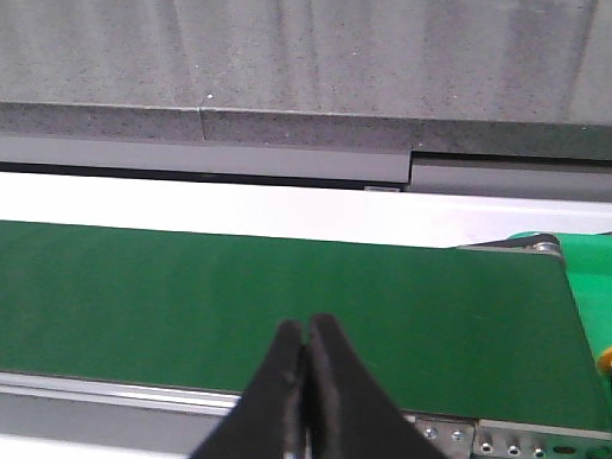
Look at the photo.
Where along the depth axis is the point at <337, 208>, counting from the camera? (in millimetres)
622mm
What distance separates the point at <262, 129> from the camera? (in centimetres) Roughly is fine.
61cm
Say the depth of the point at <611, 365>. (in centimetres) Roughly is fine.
42cm
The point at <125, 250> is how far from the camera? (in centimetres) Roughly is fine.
46cm
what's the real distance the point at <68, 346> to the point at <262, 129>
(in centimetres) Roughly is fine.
30cm
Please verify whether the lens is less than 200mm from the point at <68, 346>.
No
